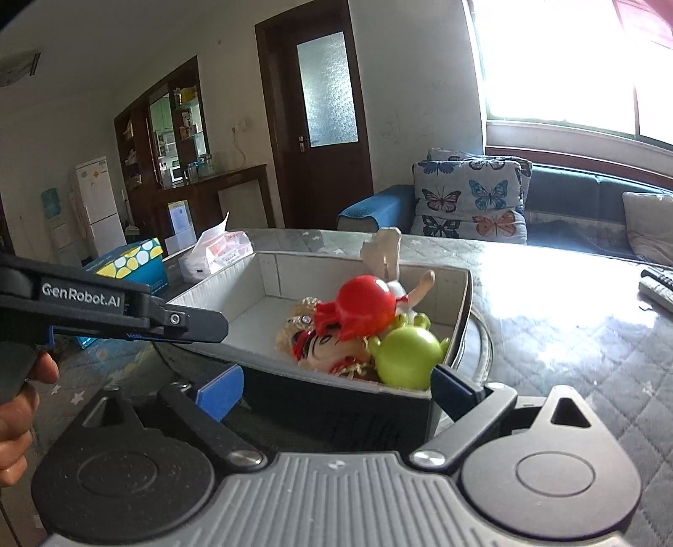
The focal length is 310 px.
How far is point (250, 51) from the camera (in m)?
1.976
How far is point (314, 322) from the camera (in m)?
0.250
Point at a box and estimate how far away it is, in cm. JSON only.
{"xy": [353, 415], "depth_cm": 18.3}
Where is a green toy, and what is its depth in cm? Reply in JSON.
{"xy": [405, 357], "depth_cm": 20.5}
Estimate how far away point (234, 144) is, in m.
2.496
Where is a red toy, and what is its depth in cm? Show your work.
Position in the image: (363, 306)
Opposite edges: (340, 287), (376, 334)
Size in the image = sqrt((376 - 340)^2 + (334 - 287)^2) = 59 px
True size ≈ 4.6 cm
Distance = focal length * true size / size in the image = 310 * 4.6 / 59 = 24.2 cm
